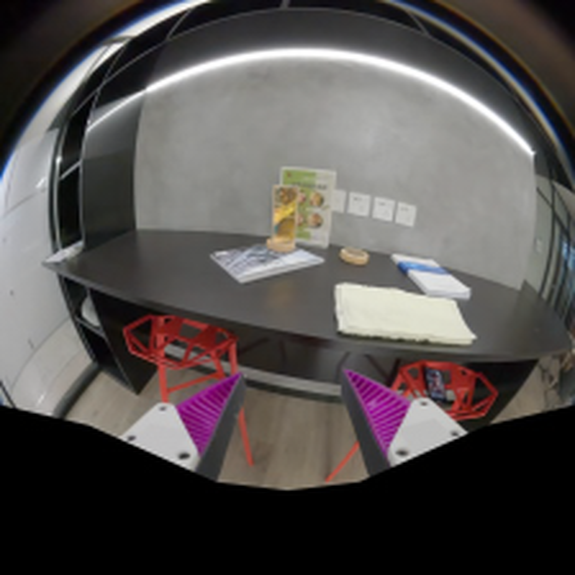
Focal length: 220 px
the pale cream towel located at (x=404, y=314) depth estimate ... 447 millimetres.
farther from camera (the magazine located at (x=268, y=260) vs the surface at (x=388, y=373)) ... The surface at (x=388, y=373).
camera distance the surface at (x=111, y=376) minus the upright picture card located at (x=304, y=209) ... 295 millimetres.
the magazine located at (x=268, y=260) / the upright picture card located at (x=304, y=209) distance ... 293 millimetres.
range to the dark table located at (x=180, y=265) ... 645 millimetres.
more distant: the surface at (x=291, y=352) or the surface at (x=409, y=250) ... The surface at (x=291, y=352).
distance from camera to the surface at (x=340, y=186) ... 811 millimetres.
deeper object, the surface at (x=247, y=347) vs the surface at (x=378, y=227) ... The surface at (x=247, y=347).
